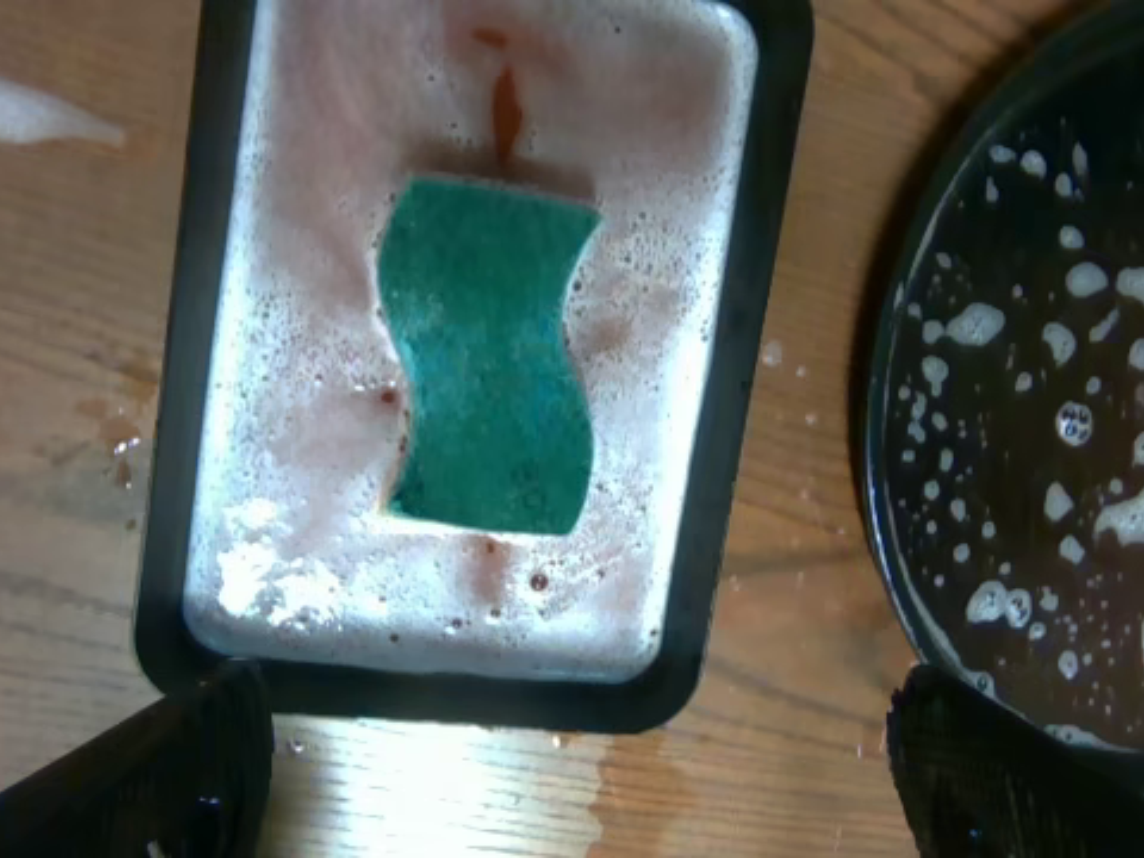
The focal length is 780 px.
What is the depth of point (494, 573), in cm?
28.4
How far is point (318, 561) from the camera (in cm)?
27.1
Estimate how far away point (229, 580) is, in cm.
26.5
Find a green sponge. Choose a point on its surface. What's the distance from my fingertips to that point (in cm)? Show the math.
Where the fingertips would meet: at (573, 703), depth: about 9.5 cm
Green sponge: at (485, 241), depth: about 25.3 cm
Ahead = object depth - fingertip depth = 25.3 - 9.5 = 15.8 cm
Right of the fingertips: about -3.0 cm
Down from the fingertips: about -9.5 cm
Distance = sqrt(ahead^2 + right^2 + down^2) = sqrt(15.8^2 + (-3.0)^2 + (-9.5)^2) = 18.7 cm
